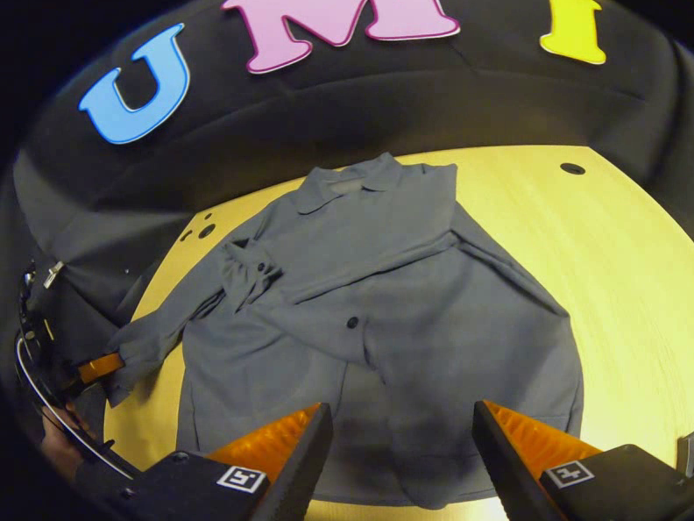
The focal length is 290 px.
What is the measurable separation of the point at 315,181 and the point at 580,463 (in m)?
0.619

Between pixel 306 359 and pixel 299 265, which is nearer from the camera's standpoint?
pixel 306 359

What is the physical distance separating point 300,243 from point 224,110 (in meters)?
0.356

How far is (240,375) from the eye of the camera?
302mm

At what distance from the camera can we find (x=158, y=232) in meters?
0.776

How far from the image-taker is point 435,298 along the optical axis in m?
0.295

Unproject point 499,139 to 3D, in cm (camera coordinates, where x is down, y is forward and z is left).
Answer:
(-31.8, 50.7, -31.9)

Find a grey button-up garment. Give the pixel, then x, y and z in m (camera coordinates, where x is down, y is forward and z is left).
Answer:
(393,317), at (0.068, 0.291, -0.048)

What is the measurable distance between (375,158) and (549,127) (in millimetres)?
412

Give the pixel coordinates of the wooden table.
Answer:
[664, 317]

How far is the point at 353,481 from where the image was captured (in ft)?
0.574

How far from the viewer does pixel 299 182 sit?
653mm

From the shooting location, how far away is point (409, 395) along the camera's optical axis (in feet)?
0.713

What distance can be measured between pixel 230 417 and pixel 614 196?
702 mm

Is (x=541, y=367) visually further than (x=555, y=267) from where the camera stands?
No

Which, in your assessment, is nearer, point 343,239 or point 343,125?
point 343,239

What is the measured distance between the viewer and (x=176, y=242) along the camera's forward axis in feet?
2.357

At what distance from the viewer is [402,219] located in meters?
0.405

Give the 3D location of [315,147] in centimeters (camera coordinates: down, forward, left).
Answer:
(-27.9, 57.0, 7.6)
